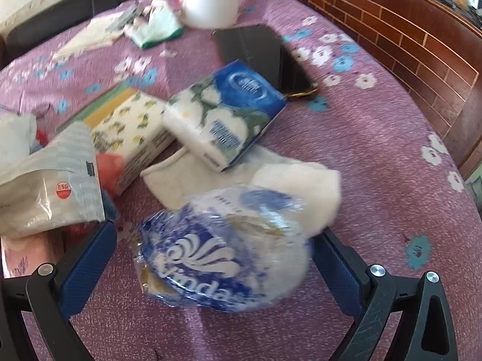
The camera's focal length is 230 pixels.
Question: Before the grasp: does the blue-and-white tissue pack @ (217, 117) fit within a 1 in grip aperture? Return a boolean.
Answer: False

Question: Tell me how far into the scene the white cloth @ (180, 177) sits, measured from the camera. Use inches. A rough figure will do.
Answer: 5

